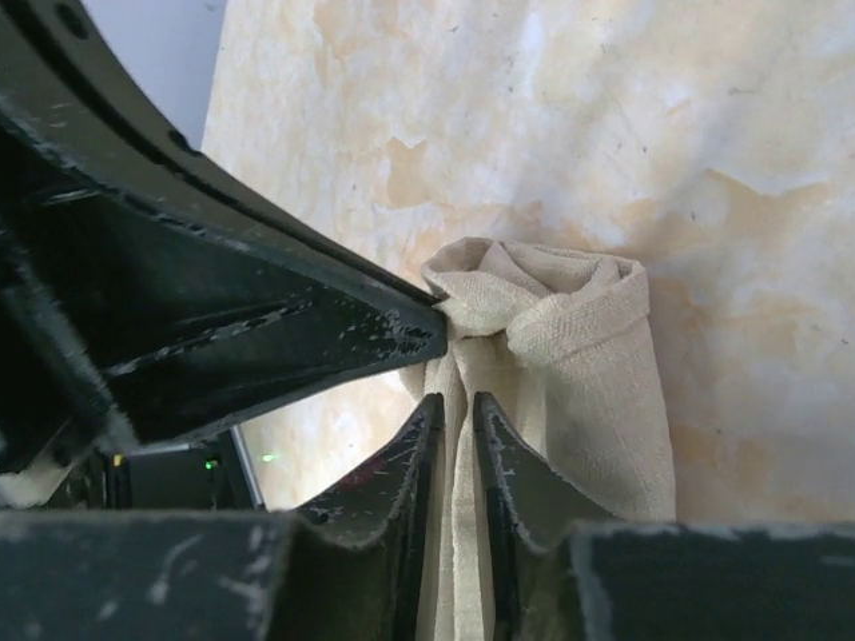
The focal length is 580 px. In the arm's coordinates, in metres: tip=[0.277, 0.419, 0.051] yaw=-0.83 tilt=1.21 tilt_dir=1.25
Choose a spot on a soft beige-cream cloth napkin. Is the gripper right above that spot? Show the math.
Soft beige-cream cloth napkin: at (543, 306)
Spot straight below the gripper: (553, 401)
Gap right in the image ~ 0.027 m
Gap up in the image ~ 0.023 m
Image right, in the arm's axes = (cos(yaw), sin(yaw)) = (cos(-0.83), sin(-0.83)) = (0.675, -0.738)
Image up, in the arm's axes = (-sin(yaw), cos(yaw)) = (0.738, 0.675)
Move = gap right * image right + gap up * image up = 0.027 * (0.675, -0.738) + 0.023 * (0.738, 0.675) = (0.035, -0.004) m
New position = tip + move = (0.277, 0.419) + (0.035, -0.004) = (0.312, 0.415) m
Distance to move = sqrt(0.035**2 + (-0.004)**2) = 0.035 m
Lined up (within 0.02 m)? 0.035 >= 0.02, so no
